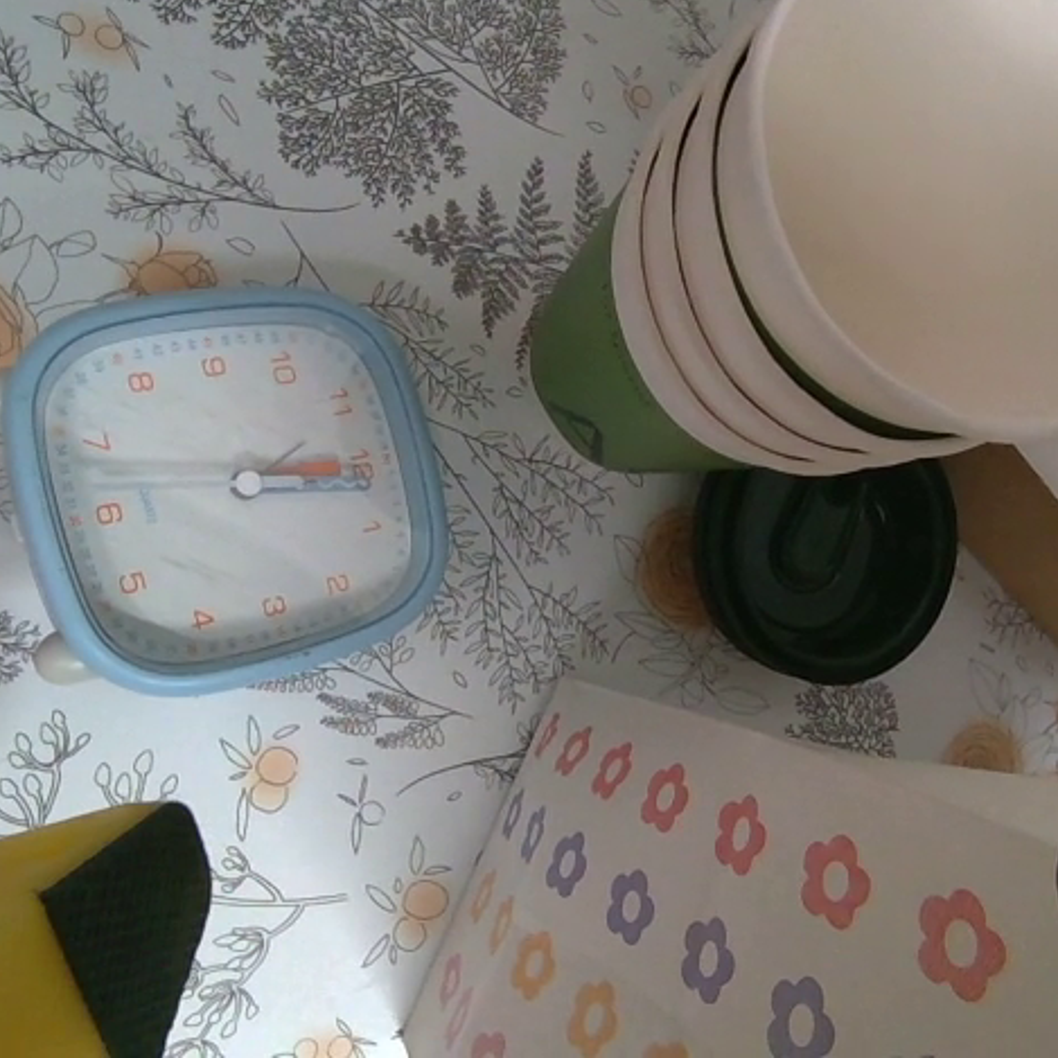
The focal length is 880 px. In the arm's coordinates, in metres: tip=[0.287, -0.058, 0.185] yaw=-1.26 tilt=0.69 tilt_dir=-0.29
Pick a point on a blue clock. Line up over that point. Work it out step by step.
Blue clock: at (224, 490)
Going straight down, the gripper lands at: (372, 696)
Gap right in the picture ≈ -0.041 m
Gap up in the picture ≈ 0.053 m
Picture right, in the arm's axes = (cos(yaw), sin(yaw)) = (cos(-1.26), sin(-1.26)) = (0.306, -0.952)
Picture up, in the arm's axes = (-sin(yaw), cos(yaw)) = (0.952, 0.306)
Move = gap right * picture right + gap up * picture up = -0.041 * (0.306, -0.952) + 0.053 * (0.952, 0.306) = (0.038, 0.055) m
New position = tip + move = (0.287, -0.058) + (0.038, 0.055) = (0.325, -0.003) m
Length of the move = sqrt(0.038^2 + 0.055^2) = 0.067 m
Already lined up (within 0.02 m)? 0.067 >= 0.02, so no
